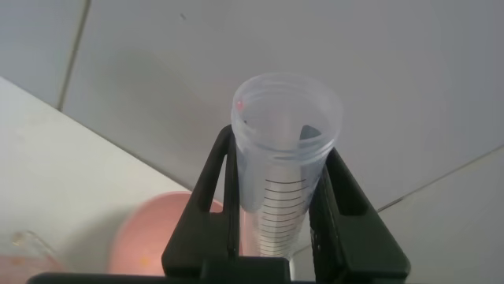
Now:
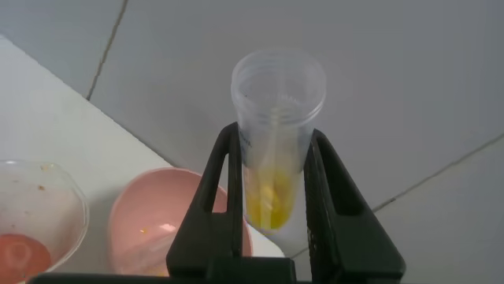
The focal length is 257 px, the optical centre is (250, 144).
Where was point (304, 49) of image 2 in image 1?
[313, 51]
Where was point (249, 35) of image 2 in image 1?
[248, 35]
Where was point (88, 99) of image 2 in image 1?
[59, 108]
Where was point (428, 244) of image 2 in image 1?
[431, 238]
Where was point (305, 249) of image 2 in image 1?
[307, 248]
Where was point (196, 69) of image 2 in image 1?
[186, 75]
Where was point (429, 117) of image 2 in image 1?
[447, 121]
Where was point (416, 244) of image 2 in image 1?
[419, 238]
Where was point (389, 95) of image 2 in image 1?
[406, 99]
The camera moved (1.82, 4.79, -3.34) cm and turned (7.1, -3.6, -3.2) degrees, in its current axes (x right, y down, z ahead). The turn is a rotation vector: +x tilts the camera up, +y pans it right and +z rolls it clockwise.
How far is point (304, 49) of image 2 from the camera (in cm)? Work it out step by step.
Same point in image 1: (313, 51)
Lens distortion: small
Corrected for the turn = (313, 51) rotated by (-7.1, 3.6, 3.2) degrees = (332, 88)
Parallax in y = 88 - 49 = 39 px
Pixels from centre = 88 - 144 = -56 px
Depth = (focal length * move down - pixels from centre * move ahead) / parallax = (257 * 4.79 - (-56) * (-3.34)) / 39 = (1231.03 - 187.04) / 39 = 1043.99 / 39 = 26.8 cm
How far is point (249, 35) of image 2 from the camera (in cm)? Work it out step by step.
Same point in image 1: (248, 35)
Lens distortion: small
Corrected for the turn = (248, 35) rotated by (-7.1, 3.6, 3.2) degrees = (269, 71)
Parallax in y = 71 - 35 = 36 px
Pixels from centre = 71 - 144 = -73 px
Depth = (focal length * move down - pixels from centre * move ahead) / parallax = (257 * 4.79 - (-73) * (-3.34)) / 36 = (1231.03 - 243.82) / 36 = 987.21 / 36 = 27.4 cm
